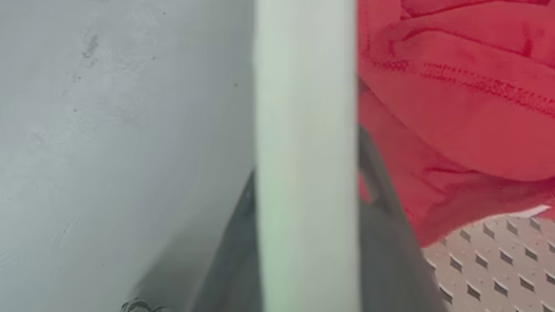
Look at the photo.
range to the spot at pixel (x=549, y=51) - 0.21 m
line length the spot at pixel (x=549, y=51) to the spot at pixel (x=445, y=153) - 0.06 m
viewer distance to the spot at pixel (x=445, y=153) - 0.21 m
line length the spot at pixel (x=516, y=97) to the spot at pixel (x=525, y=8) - 0.04 m
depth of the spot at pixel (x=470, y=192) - 0.22 m
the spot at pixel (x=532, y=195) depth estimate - 0.22 m
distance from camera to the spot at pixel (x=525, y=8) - 0.21 m
